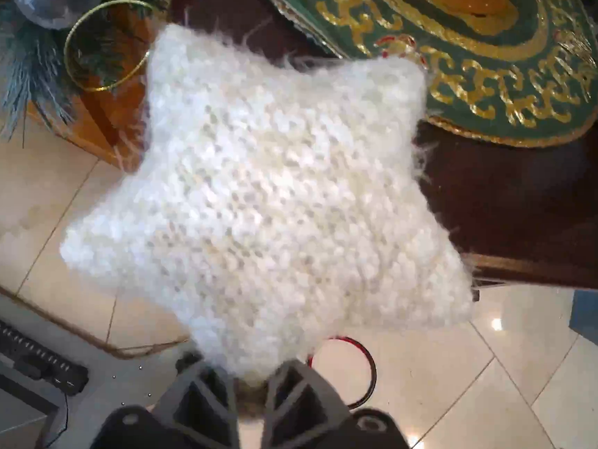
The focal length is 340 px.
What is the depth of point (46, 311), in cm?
77.2
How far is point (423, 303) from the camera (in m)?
0.088
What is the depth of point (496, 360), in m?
0.835
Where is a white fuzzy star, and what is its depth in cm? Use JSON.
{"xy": [273, 203], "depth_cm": 7.7}
